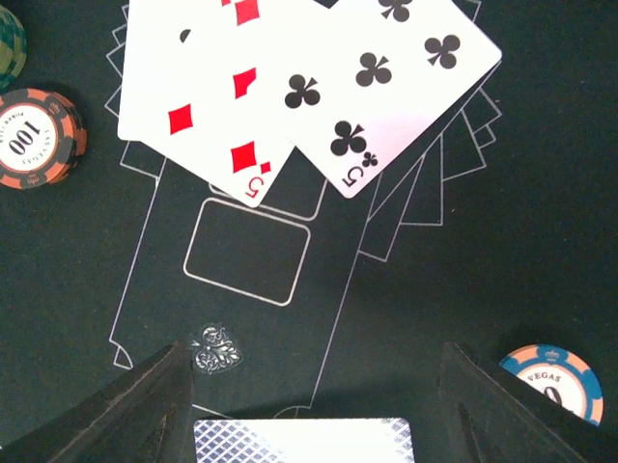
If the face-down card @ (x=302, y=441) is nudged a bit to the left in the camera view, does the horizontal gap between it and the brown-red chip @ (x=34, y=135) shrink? yes
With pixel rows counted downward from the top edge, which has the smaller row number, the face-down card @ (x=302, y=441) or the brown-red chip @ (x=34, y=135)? the brown-red chip
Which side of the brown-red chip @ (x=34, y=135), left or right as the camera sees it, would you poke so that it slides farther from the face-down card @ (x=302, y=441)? right
